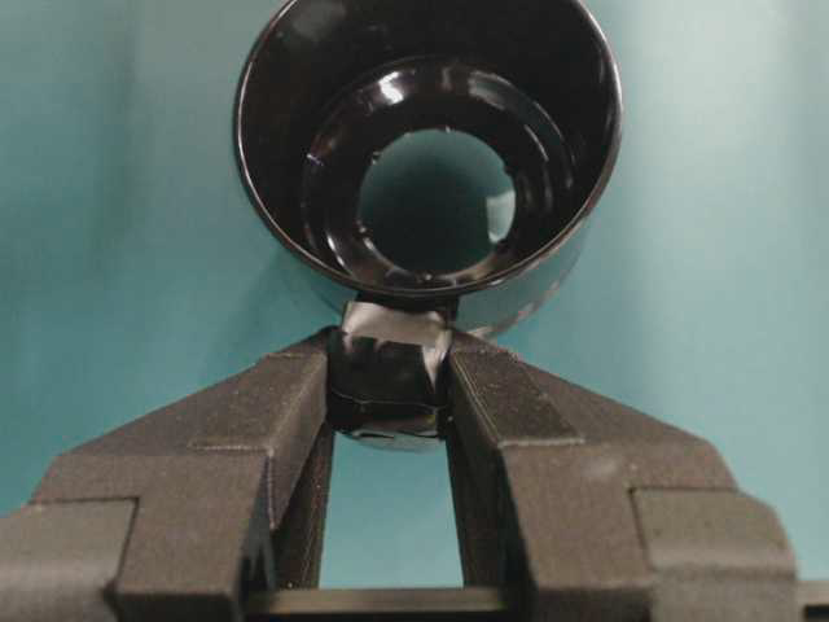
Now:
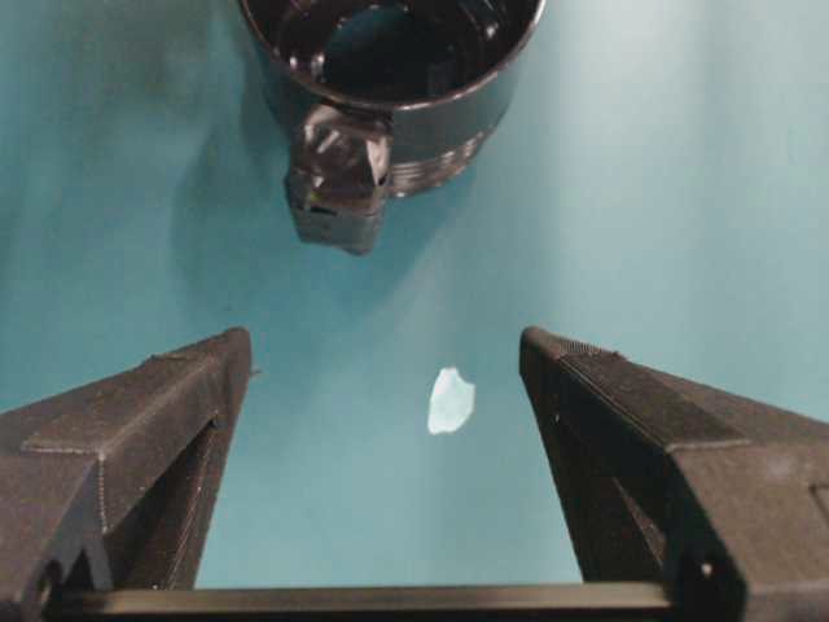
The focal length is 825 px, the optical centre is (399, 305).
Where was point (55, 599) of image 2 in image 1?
on the gripper
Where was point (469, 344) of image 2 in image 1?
hidden
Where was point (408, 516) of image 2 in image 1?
out of view
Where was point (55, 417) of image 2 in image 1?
on the gripper
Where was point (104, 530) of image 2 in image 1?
on the gripper
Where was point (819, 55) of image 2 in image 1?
out of view
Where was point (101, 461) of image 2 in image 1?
on the gripper
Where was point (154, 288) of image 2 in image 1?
hidden
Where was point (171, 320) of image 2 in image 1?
hidden
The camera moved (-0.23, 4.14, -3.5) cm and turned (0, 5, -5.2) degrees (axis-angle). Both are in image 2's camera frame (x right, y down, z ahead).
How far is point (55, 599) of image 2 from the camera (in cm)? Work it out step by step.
In image 1: it moves with the camera, so can't triangulate
Depth by eye ≈ 8.7 cm
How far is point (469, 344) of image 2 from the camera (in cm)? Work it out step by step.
In image 1: hidden, so can't triangulate
Depth by eye ≈ 23.7 cm
